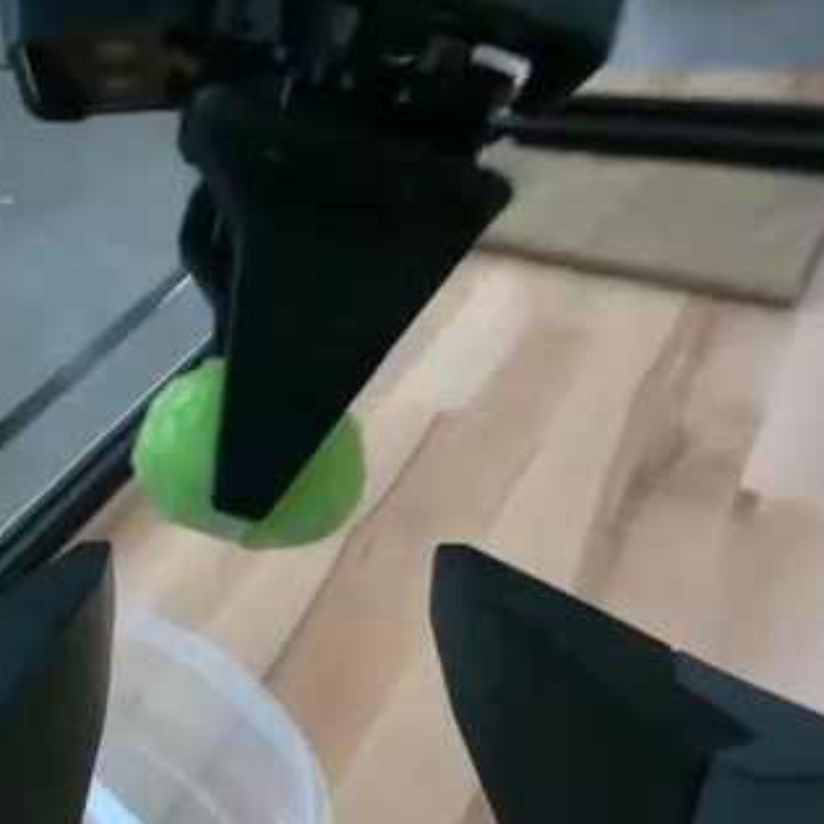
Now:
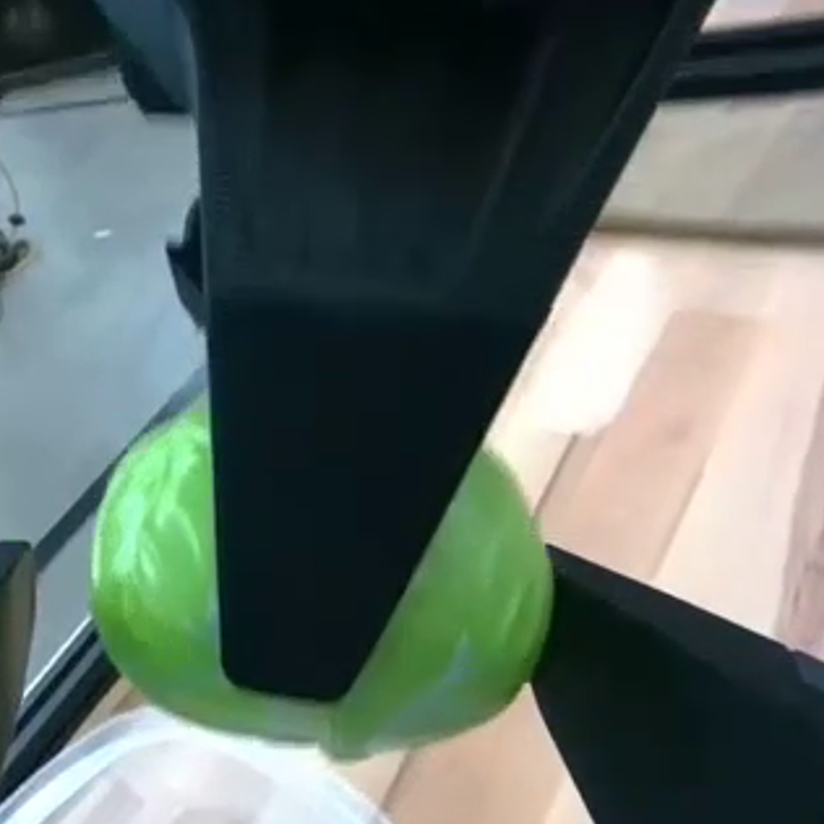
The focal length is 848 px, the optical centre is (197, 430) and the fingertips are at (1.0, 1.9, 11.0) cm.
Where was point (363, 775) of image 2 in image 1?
[248, 654]
